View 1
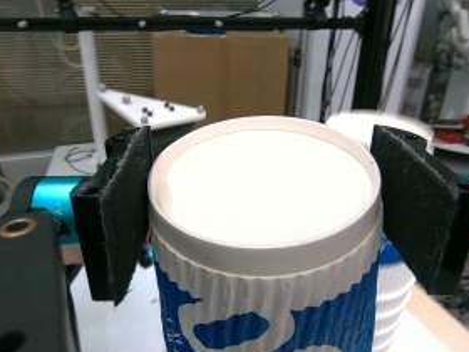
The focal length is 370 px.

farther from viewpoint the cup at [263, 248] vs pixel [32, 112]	Pixel [32, 112].
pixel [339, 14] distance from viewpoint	1.3 meters.
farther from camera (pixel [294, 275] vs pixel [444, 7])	Pixel [444, 7].
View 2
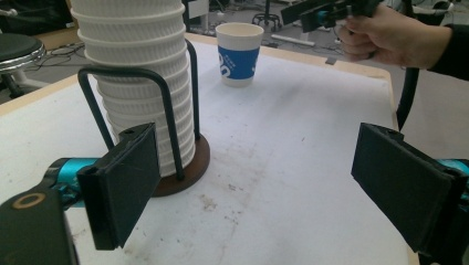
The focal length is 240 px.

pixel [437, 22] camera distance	2.1 meters.
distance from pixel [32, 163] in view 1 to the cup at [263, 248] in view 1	2.7 meters.
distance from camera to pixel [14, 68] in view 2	0.8 meters.
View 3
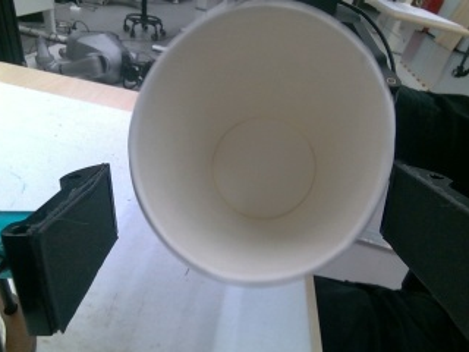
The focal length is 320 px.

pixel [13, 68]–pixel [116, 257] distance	0.5 meters.
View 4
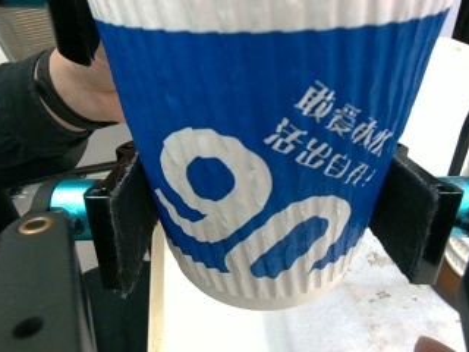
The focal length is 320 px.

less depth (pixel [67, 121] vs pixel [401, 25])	Pixel [401, 25].
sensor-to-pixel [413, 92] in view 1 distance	2.8 meters.
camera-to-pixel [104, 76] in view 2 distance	0.2 meters.
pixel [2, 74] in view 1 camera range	2.2 meters.
